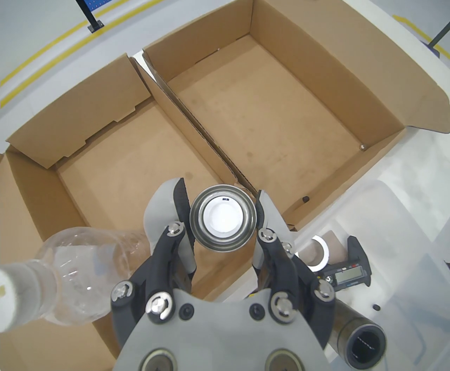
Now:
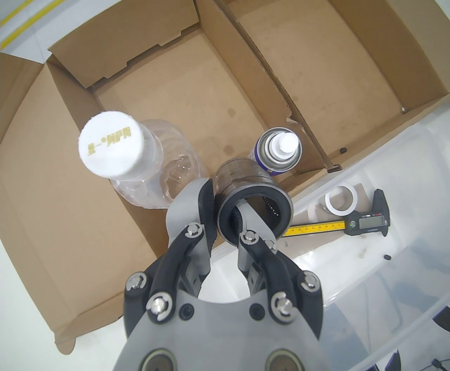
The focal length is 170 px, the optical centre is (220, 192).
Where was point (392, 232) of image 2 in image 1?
[377, 278]
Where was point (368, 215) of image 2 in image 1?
[344, 268]
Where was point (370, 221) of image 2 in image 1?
[348, 274]
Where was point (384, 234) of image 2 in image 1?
[368, 284]
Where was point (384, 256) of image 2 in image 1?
[373, 306]
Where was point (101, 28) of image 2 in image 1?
[54, 117]
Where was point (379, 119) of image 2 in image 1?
[339, 162]
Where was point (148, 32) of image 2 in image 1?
[102, 113]
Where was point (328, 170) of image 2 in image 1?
hidden
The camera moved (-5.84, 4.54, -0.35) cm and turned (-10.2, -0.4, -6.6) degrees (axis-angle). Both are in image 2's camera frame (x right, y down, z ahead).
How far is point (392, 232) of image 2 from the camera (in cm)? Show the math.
Same point in image 1: (377, 278)
Lens distortion: too large to triangulate
Depth ~ 24.9 cm
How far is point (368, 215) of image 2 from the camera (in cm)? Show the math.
Same point in image 1: (344, 268)
Lens distortion: too large to triangulate
Depth ~ 23.3 cm
